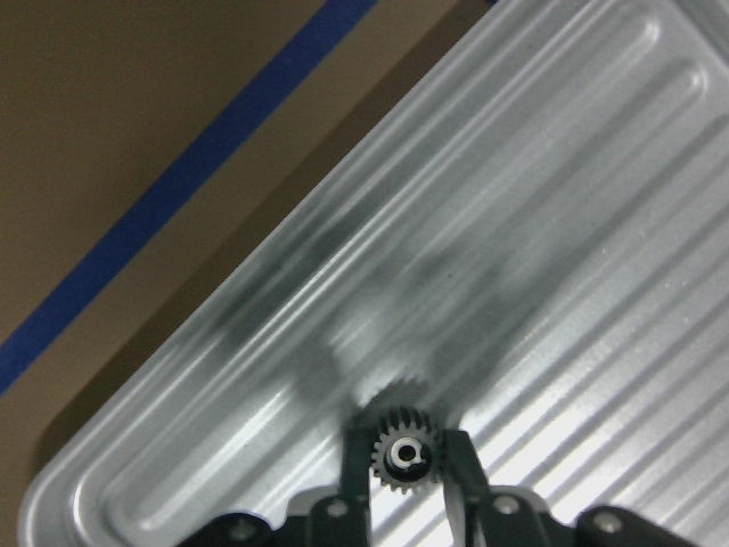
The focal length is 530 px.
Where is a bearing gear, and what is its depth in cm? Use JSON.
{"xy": [406, 450], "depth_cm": 15.0}
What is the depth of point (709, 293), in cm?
15.2
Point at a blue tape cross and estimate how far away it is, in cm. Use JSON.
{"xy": [107, 250], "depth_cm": 15.1}
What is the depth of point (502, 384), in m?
0.155
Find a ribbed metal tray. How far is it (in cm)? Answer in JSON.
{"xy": [513, 255], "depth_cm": 15.0}
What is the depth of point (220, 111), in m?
0.146
